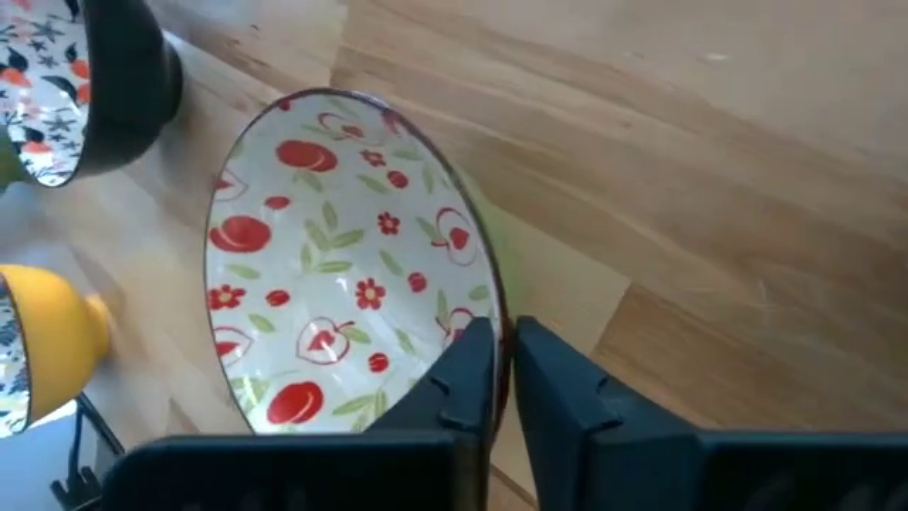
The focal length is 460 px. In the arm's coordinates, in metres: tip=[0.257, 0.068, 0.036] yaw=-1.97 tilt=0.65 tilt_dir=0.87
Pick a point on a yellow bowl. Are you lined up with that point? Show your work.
Yellow bowl: at (51, 320)
Spot straight below the gripper: (583, 292)
Error right in the picture ~ -0.336 m
Error up in the picture ~ -0.057 m
Picture right, in the arm's axes = (cos(yaw), sin(yaw)) = (cos(-1.97), sin(-1.97)) = (-0.389, -0.921)
Picture up, in the arm's axes = (-sin(yaw), cos(yaw)) = (0.921, -0.389)
Move = error right * picture right + error up * picture up = -0.336 * (-0.389, -0.921) + (-0.057) * (0.921, -0.389) = (0.078, 0.332) m
Goal = tip + move = (0.257, 0.068) + (0.078, 0.332) = (0.335, 0.400) m
Length of the move = sqrt(0.078**2 + 0.332**2) = 0.341 m
Lined up (within 0.02 m)? 0.341 >= 0.02, so no
